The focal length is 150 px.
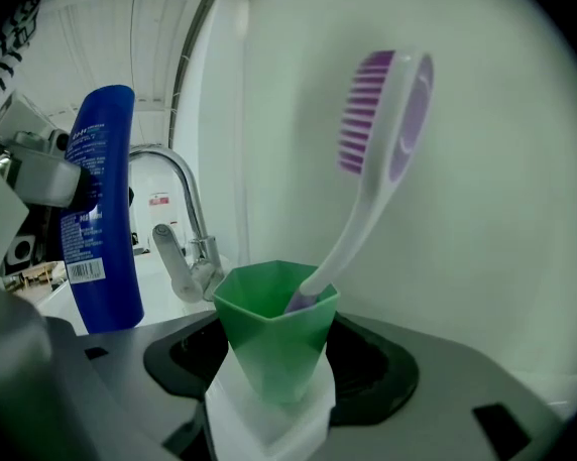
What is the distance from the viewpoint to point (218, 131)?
0.44 meters

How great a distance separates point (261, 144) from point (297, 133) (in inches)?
5.70

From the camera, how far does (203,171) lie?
42.8cm

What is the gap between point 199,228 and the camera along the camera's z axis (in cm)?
21.5

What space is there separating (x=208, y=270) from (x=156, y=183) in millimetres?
1396

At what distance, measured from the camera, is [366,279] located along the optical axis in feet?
0.78

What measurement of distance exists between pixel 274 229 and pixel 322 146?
0.775 feet

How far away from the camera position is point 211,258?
0.22m

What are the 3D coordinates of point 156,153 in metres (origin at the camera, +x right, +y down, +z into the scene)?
(-0.181, -0.110, 0.157)

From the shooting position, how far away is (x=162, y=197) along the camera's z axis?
105.3 centimetres

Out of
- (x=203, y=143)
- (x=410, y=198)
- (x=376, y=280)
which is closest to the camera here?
(x=410, y=198)

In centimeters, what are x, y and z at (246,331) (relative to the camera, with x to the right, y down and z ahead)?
(-1.9, 4.6, 6.0)

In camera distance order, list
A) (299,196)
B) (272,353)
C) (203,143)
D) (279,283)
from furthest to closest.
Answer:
1. (203,143)
2. (299,196)
3. (279,283)
4. (272,353)

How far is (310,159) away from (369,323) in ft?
0.98

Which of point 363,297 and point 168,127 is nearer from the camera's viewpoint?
point 363,297

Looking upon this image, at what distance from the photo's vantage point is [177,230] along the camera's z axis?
119.6 centimetres

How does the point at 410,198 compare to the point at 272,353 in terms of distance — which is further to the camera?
the point at 410,198

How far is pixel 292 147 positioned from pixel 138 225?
370.8 cm

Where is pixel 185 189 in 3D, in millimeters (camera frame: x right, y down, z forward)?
(-155, -64, 197)

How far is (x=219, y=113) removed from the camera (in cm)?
43.0

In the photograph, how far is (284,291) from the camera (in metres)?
0.10

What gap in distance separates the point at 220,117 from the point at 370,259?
611mm

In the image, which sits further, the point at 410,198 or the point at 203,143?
the point at 203,143
